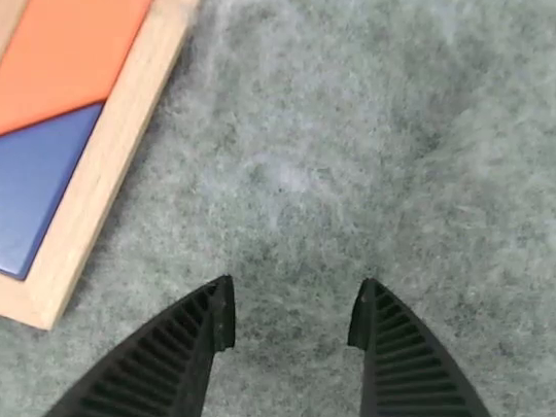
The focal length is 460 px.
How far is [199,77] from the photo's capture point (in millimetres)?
130

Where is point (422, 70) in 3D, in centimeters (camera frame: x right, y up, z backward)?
(4.4, 4.2, -14.3)

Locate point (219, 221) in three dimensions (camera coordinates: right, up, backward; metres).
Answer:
(-0.017, -0.004, -0.133)

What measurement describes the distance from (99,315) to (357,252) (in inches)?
3.01

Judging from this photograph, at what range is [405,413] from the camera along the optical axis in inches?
3.30

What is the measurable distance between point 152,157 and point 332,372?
0.270ft

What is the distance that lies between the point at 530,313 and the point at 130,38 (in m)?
0.146

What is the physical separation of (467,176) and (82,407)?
0.123m

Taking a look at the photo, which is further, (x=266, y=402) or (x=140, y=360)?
(x=266, y=402)

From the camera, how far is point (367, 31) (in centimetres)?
13.9

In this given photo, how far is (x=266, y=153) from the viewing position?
13.5 cm

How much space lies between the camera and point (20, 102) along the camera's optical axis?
113 mm

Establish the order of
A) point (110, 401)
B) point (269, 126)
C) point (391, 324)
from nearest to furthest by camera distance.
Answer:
1. point (110, 401)
2. point (391, 324)
3. point (269, 126)

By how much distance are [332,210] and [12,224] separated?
8.5cm

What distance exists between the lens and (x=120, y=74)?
0.118 m

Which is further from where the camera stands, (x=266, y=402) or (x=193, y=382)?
(x=266, y=402)

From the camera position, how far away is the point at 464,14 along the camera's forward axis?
0.145 metres

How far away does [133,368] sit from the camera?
91 millimetres

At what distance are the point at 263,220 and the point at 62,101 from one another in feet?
0.199

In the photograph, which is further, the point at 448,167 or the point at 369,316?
the point at 448,167

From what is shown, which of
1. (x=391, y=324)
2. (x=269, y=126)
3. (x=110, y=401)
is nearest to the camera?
(x=110, y=401)

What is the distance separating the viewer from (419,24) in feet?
0.466

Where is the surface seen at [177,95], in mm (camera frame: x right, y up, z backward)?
(-28, 31, -129)
